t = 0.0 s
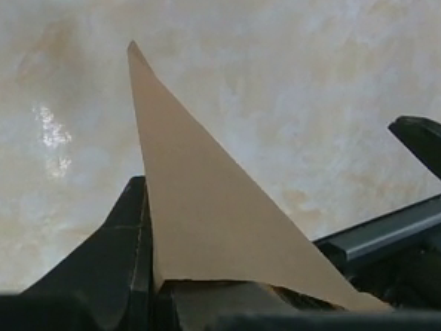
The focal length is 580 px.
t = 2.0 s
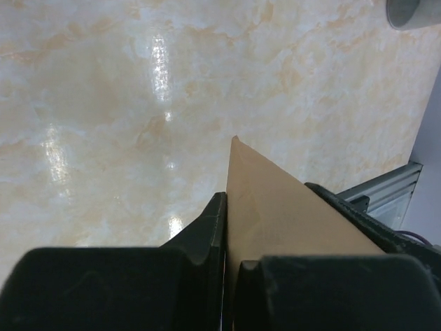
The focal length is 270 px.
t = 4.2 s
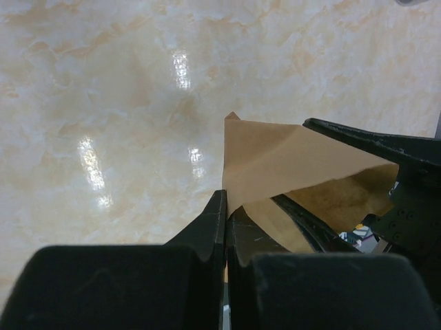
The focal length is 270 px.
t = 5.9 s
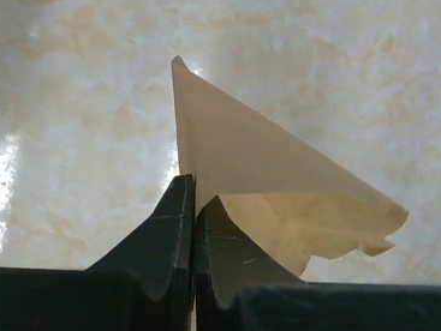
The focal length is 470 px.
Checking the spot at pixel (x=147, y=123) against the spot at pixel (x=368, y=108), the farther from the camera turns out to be the spot at pixel (x=368, y=108).
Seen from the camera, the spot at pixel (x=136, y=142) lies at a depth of 42 centimeters.
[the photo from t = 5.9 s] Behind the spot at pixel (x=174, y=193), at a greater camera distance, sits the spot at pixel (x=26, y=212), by 27 centimeters.
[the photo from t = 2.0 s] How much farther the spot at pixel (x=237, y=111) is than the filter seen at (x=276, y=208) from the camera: 19 centimeters.
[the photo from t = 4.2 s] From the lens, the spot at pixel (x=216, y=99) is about 31 centimeters away.
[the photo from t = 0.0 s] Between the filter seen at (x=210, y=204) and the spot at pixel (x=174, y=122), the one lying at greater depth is the spot at pixel (x=174, y=122).
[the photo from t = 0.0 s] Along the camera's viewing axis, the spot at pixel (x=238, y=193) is 12 centimeters out.
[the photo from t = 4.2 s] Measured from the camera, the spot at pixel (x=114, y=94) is 26 centimeters away.
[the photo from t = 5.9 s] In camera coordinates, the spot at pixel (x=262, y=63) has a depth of 45 centimeters.
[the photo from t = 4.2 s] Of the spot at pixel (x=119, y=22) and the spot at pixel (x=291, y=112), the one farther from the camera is the spot at pixel (x=291, y=112).
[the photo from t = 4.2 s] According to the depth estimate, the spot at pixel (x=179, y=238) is 8 centimeters from the camera.
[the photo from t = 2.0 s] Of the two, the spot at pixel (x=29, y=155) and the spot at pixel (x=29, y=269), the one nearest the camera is the spot at pixel (x=29, y=269).
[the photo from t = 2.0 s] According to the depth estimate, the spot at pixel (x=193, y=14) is 24 centimeters from the camera.
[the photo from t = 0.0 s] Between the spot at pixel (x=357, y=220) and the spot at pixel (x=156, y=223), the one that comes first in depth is the spot at pixel (x=156, y=223).
